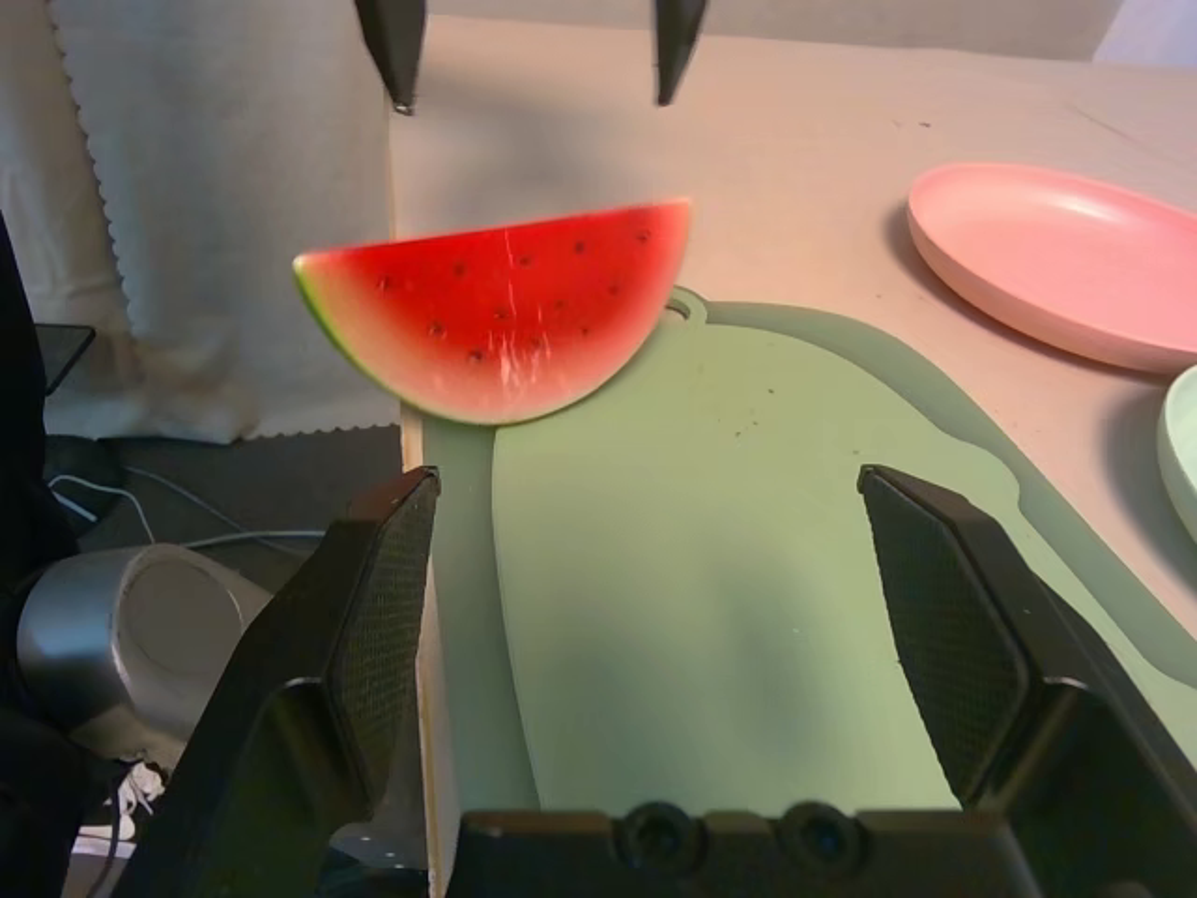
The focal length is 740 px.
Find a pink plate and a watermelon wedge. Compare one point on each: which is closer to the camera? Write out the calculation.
Pink plate: pixel (1081, 262), depth ≈ 39.1 cm
Watermelon wedge: pixel (496, 326), depth ≈ 25.1 cm
Comparison: 25.1 < 39.1
Closer: watermelon wedge
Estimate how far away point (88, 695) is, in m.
0.290
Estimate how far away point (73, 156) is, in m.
0.952
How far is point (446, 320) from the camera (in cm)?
24.6
